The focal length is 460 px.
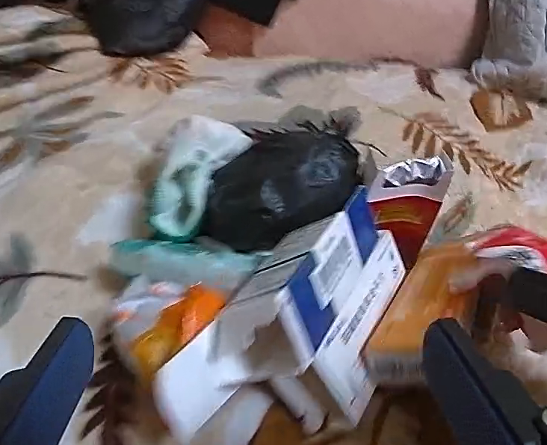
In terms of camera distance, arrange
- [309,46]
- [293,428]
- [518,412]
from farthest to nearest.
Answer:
[309,46]
[293,428]
[518,412]

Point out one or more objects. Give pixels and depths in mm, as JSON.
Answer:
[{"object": "blue-and-white boxes", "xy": [337, 298], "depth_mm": 202}]

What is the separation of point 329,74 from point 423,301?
0.396m

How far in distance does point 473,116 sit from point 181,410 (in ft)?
1.679

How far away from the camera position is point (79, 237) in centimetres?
26.7

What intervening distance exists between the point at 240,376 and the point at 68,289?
4.81 inches

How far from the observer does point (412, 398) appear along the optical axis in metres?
0.227

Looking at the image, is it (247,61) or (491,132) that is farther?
(247,61)

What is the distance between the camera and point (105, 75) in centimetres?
45.3

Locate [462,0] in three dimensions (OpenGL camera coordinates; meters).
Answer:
(0.319, 0.366, -0.658)

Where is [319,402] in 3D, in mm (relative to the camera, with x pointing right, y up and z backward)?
(22, -86, -207)

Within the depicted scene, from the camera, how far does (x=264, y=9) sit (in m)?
0.596

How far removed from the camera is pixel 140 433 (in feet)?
0.624

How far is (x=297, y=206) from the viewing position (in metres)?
0.247

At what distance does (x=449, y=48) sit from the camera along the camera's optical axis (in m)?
0.693

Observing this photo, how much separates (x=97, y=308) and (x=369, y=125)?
32.9cm

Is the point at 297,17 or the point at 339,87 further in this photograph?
the point at 297,17

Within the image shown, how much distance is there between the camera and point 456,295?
0.222 meters
